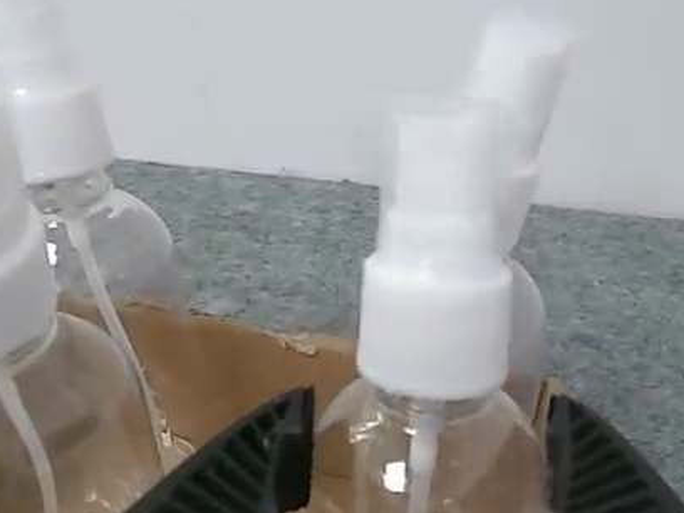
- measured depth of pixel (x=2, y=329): 12.0 cm
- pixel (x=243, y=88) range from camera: 37.4 cm
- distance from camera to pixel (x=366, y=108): 36.5 cm
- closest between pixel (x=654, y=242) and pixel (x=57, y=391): Pixel (x=57, y=391)
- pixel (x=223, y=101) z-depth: 38.0 cm
